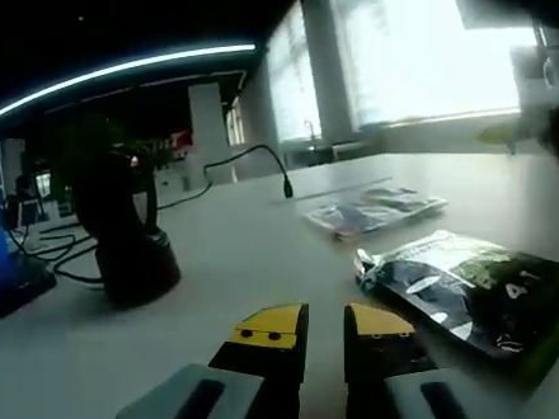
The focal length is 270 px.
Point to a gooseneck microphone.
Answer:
(289, 188)

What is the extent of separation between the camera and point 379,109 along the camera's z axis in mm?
1896

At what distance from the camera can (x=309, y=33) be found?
2491 millimetres

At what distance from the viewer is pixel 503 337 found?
3.50 inches

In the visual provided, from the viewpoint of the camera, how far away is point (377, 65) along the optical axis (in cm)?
174.4

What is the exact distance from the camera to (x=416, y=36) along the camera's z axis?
1.304 meters

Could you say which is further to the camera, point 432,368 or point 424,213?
point 424,213

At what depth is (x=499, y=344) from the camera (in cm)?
8.7

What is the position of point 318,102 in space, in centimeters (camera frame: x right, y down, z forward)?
(40.0, -115.8, 272.1)

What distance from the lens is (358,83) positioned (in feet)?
6.669

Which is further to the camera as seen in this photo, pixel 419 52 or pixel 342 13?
pixel 342 13

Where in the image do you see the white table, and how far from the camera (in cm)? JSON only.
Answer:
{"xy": [233, 263], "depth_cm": 33.2}

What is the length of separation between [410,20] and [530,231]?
1.775 m

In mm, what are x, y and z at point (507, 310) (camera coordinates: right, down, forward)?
(123, 60, 101)

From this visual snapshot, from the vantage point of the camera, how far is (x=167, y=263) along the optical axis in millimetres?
264

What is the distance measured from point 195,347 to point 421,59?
1.839m

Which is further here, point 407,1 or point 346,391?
point 407,1

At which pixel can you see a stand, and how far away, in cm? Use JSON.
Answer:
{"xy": [121, 231], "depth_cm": 23.0}

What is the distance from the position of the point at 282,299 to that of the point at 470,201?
12.38 inches

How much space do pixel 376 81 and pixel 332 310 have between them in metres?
2.080

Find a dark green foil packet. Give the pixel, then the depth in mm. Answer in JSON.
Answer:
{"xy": [480, 301], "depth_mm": 118}
